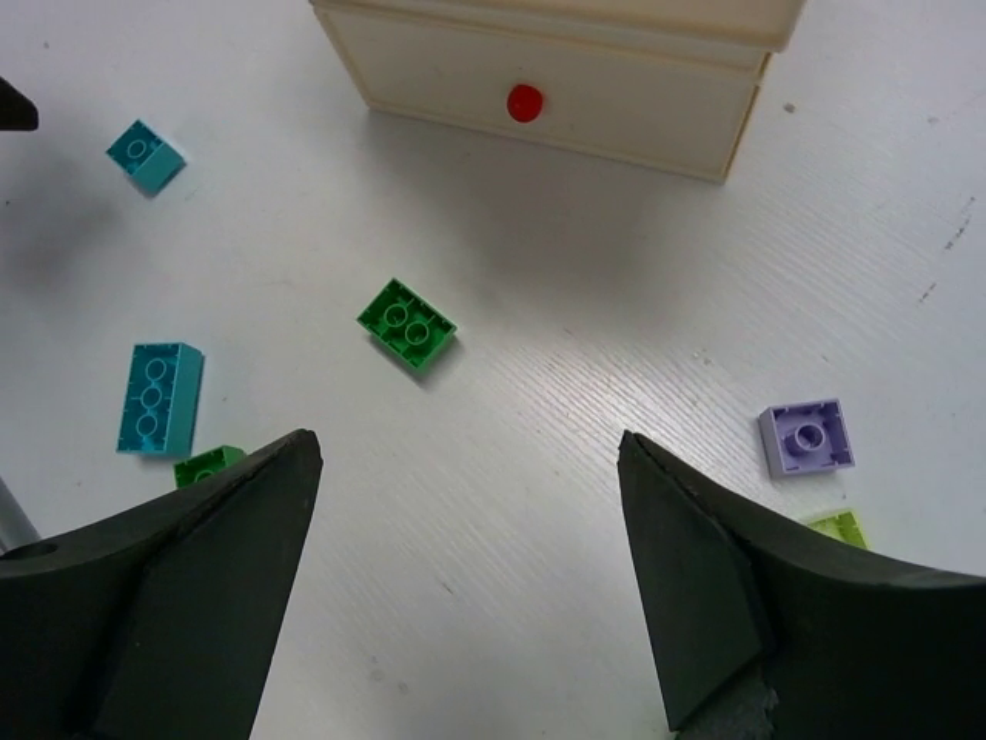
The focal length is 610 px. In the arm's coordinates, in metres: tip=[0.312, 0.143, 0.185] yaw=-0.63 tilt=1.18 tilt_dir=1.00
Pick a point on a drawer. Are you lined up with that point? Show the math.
Drawer: at (627, 107)
Where the gripper would land if it went straight down: (531, 506)
Gap right in the picture ≈ 0.056 m
Gap up in the picture ≈ 0.193 m
Picture right, in the arm's axes = (cos(yaw), sin(yaw)) = (cos(-0.63), sin(-0.63)) = (0.808, -0.589)
Picture up, in the arm's axes = (-sin(yaw), cos(yaw)) = (0.589, 0.808)
Move = gap right × picture right + gap up × picture up = 0.056 × (0.808, -0.589) + 0.193 × (0.589, 0.808) = (0.159, 0.123) m
Goal = tip + move = (0.312, 0.143) + (0.159, 0.123) = (0.471, 0.266) m
Length of the move = √(0.159² + 0.123²) = 0.201 m
Lined up (within 0.02 m)? 0.201 ≥ 0.02, so no
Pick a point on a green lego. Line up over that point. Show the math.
Green lego: at (412, 330)
Where the gripper would land if it went straight down: (531, 506)
Gap right in the picture ≈ -0.062 m
Gap up in the picture ≈ 0.091 m
Picture right, in the arm's axes = (cos(yaw), sin(yaw)) = (cos(-0.63), sin(-0.63)) = (0.808, -0.589)
Picture up, in the arm's axes = (-sin(yaw), cos(yaw)) = (0.589, 0.808)
Move = gap right × picture right + gap up × picture up = -0.062 × (0.808, -0.589) + 0.091 × (0.589, 0.808) = (0.004, 0.110) m
Goal = tip + move = (0.312, 0.143) + (0.004, 0.110) = (0.316, 0.253) m
Length of the move = √(0.004² + 0.110²) = 0.110 m
Already lined up (within 0.02 m)? 0.110 ≥ 0.02, so no
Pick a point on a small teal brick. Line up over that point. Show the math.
Small teal brick: at (165, 370)
Where the gripper would land if it went straight down: (531, 506)
Gap right in the picture ≈ -0.207 m
Gap up in the picture ≈ 0.075 m
Picture right, in the arm's axes = (cos(yaw), sin(yaw)) = (cos(-0.63), sin(-0.63)) = (0.808, -0.589)
Picture up, in the arm's axes = (-sin(yaw), cos(yaw)) = (0.589, 0.808)
Move = gap right × picture right + gap up × picture up = -0.207 × (0.808, -0.589) + 0.075 × (0.589, 0.808) = (-0.123, 0.183) m
Goal = tip + move = (0.312, 0.143) + (-0.123, 0.183) = (0.189, 0.326) m
Length of the move = √((-0.123)² + 0.183²) = 0.220 m
Already lined up (within 0.02 m)? 0.220 ≥ 0.02, so no
